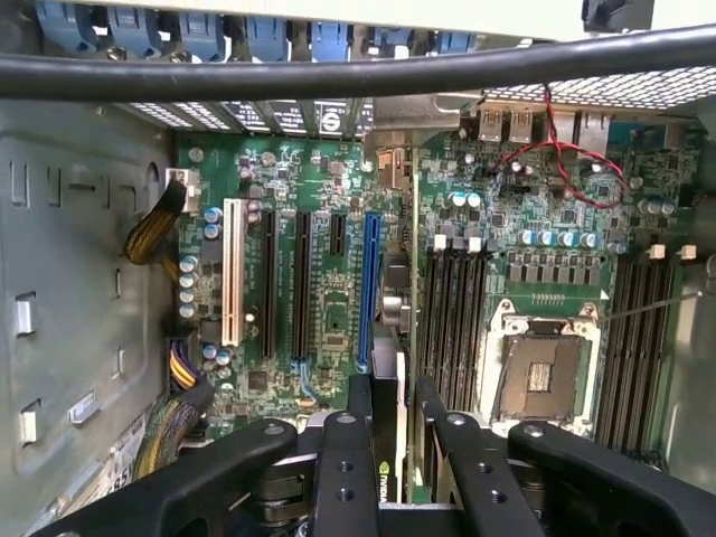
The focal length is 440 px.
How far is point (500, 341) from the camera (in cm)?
28.0
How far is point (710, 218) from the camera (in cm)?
26.6
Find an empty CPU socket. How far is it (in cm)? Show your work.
Location: (543, 375)
Opposite edges: (501, 376), (575, 379)
Apparent span = sqrt((575 - 501)**2 + (379 - 376)**2) = 74 px
Actual span ~ 5.0 cm
Distance from the camera = focal length * actual span / apparent span = 440 * 5.0 / 74 = 29.7 cm
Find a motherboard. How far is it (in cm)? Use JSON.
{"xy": [324, 324], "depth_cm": 27.4}
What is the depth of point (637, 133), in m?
0.27
